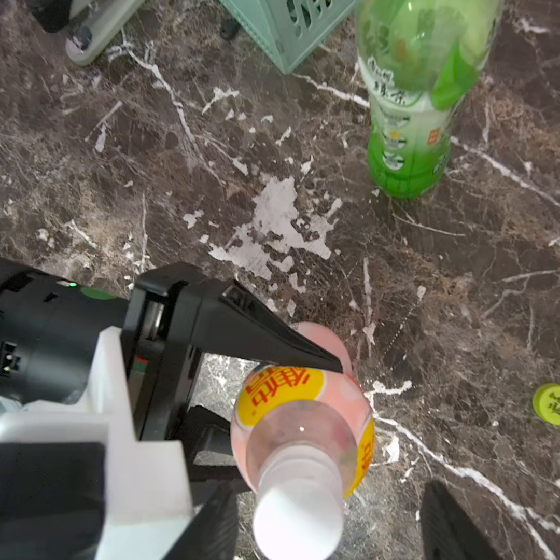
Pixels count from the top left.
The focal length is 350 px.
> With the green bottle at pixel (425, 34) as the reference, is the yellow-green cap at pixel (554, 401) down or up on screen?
Down
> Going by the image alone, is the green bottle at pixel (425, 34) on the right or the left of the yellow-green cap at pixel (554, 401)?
Left
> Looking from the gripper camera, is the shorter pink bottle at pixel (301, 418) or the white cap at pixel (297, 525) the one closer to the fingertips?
The white cap
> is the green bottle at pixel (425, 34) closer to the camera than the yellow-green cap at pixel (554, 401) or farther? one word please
Closer
